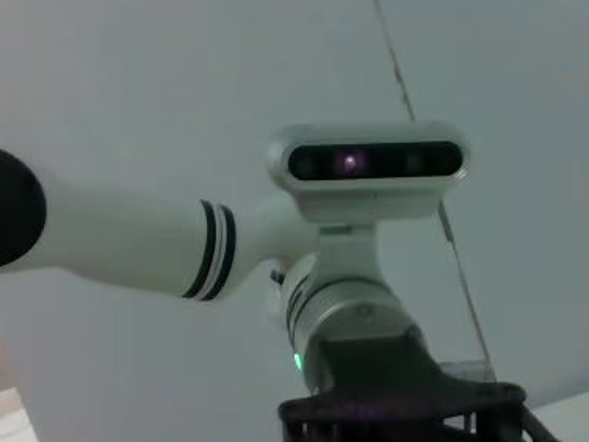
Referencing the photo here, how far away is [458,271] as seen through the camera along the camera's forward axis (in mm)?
785

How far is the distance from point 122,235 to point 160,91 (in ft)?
0.95

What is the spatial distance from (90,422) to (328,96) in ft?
1.07

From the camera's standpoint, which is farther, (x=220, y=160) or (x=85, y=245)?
(x=220, y=160)

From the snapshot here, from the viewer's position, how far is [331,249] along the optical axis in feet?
1.52

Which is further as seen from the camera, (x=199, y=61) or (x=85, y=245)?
(x=199, y=61)

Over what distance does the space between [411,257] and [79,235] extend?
37.7cm

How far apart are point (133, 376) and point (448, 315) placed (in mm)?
264

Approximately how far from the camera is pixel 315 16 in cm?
74.3

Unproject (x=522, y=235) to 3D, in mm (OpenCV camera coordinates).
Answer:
(191, 12, 784)

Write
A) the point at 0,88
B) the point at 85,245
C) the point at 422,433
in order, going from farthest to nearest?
the point at 0,88, the point at 85,245, the point at 422,433

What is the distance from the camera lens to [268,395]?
2.564ft

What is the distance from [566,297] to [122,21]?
1.391 feet

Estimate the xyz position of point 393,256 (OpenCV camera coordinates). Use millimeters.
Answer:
(82, 29, 779)

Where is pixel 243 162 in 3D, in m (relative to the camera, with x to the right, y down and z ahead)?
(-0.040, -0.046, 0.756)

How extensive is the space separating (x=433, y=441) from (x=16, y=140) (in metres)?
0.49

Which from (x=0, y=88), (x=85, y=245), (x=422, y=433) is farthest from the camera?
(x=0, y=88)

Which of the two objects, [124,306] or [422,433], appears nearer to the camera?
[422,433]

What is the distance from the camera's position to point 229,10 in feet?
2.43

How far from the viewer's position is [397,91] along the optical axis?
2.474 feet

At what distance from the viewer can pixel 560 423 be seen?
74.2 centimetres

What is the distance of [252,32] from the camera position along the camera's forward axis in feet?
2.44

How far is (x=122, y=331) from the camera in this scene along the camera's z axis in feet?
2.54
